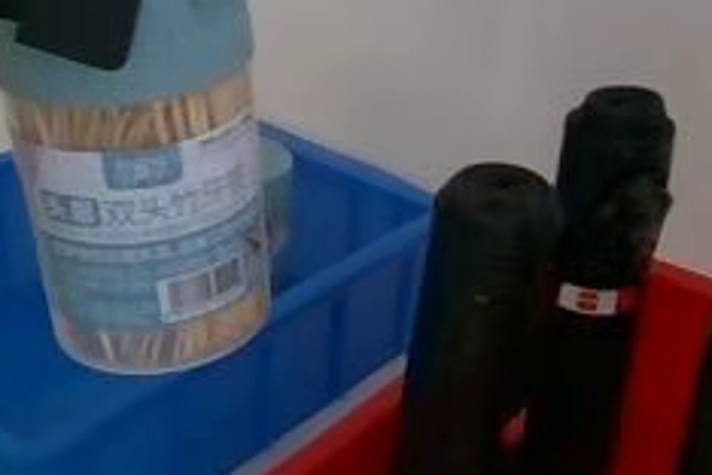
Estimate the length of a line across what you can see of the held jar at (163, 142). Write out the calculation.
True size ~ 4.6 cm
Opposite edges: (19, 175), (257, 121)
Apparent size = sqrt((257 - 19)**2 + (175 - 121)**2) = 244 px
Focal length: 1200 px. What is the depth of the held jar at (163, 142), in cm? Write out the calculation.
Distance = focal length * true size / apparent size = 1200 * 4.6 / 244 = 22.6 cm
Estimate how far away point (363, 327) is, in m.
0.51
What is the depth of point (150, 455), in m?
0.41
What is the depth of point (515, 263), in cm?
32.8
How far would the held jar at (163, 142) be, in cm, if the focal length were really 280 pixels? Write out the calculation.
Distance = focal length * true size / apparent size = 280 * 4.6 / 244 = 5.3 cm
